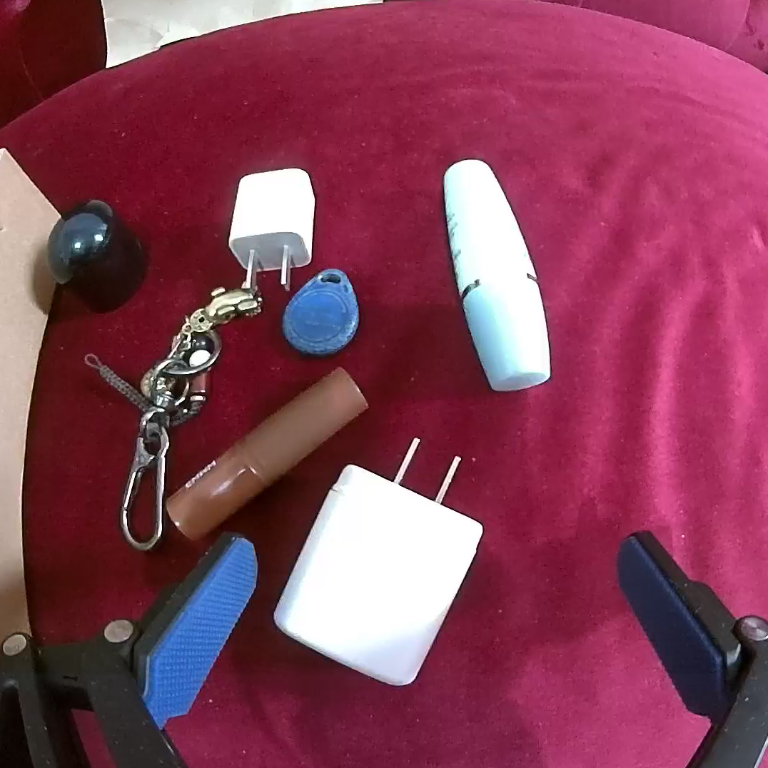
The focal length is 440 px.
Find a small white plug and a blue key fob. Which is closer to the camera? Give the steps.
Small white plug: pixel (386, 556), depth ≈ 10.4 cm
Blue key fob: pixel (319, 321), depth ≈ 14.2 cm
Depths: 10.4 < 14.2
Closer to the camera: small white plug
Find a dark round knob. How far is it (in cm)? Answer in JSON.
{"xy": [97, 256], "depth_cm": 12.0}
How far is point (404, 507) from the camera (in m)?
0.107
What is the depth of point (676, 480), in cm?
14.1
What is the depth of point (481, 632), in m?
0.124
